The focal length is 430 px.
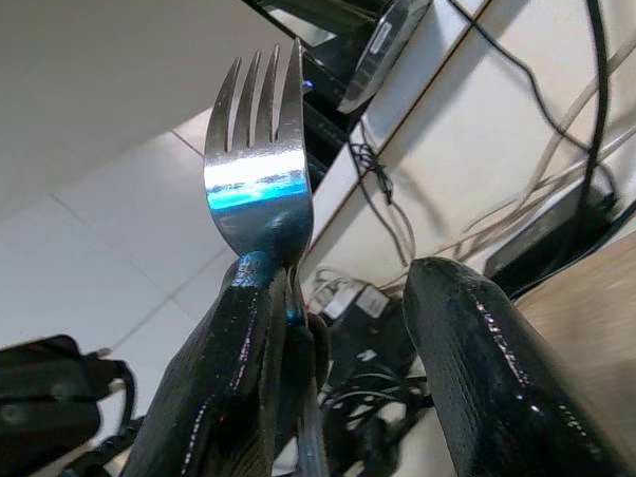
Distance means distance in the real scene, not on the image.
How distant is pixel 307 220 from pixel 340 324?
0.465 meters

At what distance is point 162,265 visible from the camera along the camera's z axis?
76.9 centimetres

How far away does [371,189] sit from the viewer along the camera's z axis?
1.793ft

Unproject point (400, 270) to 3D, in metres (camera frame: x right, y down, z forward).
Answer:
(0.115, 0.045, 0.585)

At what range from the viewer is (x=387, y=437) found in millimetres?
424

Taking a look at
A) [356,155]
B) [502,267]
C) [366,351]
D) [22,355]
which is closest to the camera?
[22,355]

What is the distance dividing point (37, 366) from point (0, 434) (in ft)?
0.072

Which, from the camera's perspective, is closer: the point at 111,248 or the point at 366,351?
the point at 366,351

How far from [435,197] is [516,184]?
0.304 ft

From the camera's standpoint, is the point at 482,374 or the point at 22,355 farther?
the point at 22,355

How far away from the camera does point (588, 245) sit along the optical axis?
361 millimetres

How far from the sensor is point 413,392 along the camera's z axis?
430mm

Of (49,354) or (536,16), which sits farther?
(536,16)

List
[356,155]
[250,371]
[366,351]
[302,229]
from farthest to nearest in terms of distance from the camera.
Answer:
1. [366,351]
2. [356,155]
3. [302,229]
4. [250,371]

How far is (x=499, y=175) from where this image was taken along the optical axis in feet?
1.441

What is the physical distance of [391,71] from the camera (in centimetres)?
41.6

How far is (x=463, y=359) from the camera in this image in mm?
69

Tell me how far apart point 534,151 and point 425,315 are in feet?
1.251

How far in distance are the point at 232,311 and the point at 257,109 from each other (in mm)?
66

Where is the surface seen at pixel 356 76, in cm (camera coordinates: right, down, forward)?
(3.5, -14.8, 38.0)

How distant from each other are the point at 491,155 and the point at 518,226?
0.080 m

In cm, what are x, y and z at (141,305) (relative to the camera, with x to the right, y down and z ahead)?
(-30.4, 11.5, 71.8)

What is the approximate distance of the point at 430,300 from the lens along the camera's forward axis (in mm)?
85
